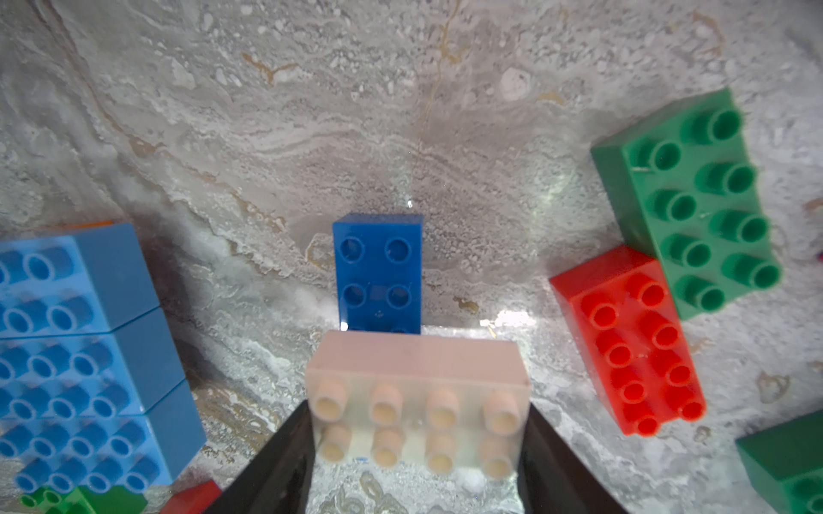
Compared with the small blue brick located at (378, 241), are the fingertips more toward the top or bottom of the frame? bottom
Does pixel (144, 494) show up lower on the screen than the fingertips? yes
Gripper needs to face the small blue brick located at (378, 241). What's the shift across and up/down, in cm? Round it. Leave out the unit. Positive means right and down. [-1, -5]
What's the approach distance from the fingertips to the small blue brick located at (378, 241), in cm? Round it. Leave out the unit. 3
